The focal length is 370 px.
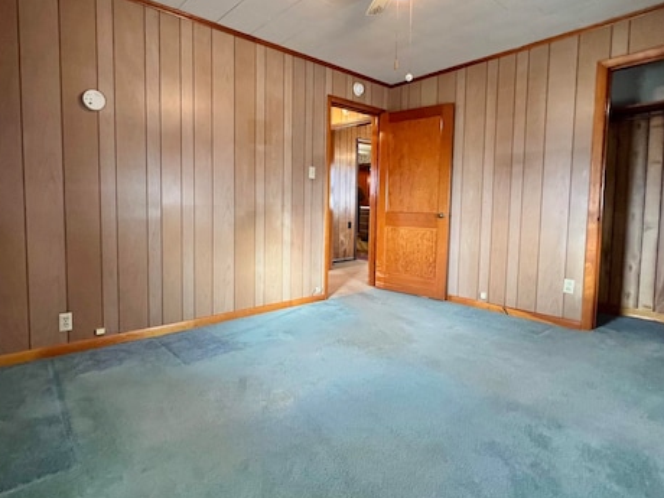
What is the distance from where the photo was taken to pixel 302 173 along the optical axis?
3684 millimetres

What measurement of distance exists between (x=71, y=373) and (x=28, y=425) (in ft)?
1.73

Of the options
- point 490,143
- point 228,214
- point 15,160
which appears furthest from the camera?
point 490,143

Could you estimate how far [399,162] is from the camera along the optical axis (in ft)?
14.4

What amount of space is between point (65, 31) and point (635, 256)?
201 inches

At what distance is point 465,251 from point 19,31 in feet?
13.3

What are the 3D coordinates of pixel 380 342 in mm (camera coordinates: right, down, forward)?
(340, 683, 2858)

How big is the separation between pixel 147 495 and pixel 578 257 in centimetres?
348

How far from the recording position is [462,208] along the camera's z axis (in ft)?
13.2

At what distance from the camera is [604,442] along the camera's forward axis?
181cm

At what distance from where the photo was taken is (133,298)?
2.68 meters

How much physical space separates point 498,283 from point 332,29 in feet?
9.16

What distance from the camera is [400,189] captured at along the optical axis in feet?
14.5

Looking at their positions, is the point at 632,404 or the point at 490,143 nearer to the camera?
the point at 632,404

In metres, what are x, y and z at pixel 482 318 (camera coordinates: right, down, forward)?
(1.35, 0.61, 3.57)

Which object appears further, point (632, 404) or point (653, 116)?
point (653, 116)

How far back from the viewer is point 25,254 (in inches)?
86.8

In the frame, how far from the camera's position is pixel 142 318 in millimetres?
2741

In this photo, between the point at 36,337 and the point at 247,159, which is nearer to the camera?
the point at 36,337

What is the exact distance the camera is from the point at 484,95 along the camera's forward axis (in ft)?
12.3

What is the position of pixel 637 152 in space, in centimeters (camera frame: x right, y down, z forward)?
(287, -94, 375)

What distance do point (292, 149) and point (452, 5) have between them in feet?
5.67

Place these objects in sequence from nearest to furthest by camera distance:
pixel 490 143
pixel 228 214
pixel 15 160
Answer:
pixel 15 160 < pixel 228 214 < pixel 490 143
